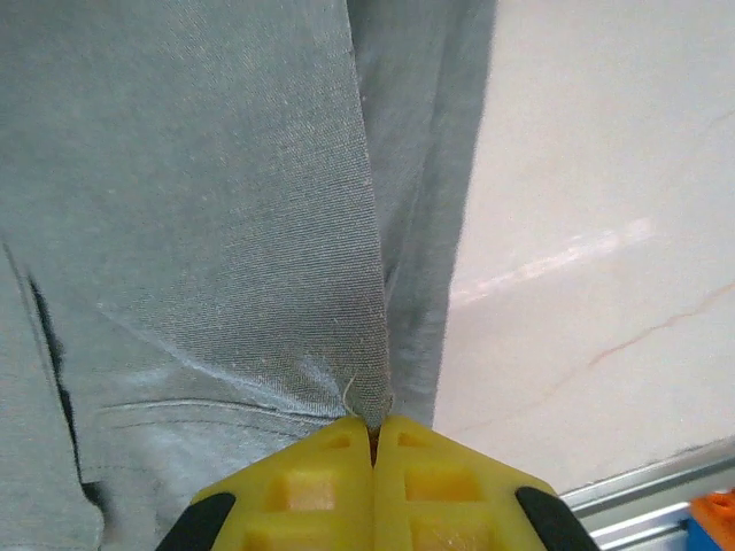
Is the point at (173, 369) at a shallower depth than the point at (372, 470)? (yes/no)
No

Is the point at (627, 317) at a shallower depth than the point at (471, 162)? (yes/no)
No

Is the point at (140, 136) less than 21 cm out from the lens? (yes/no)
Yes

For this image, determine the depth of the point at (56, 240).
15.2 cm

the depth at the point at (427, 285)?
16.0 cm

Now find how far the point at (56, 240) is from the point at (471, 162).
14.2 cm

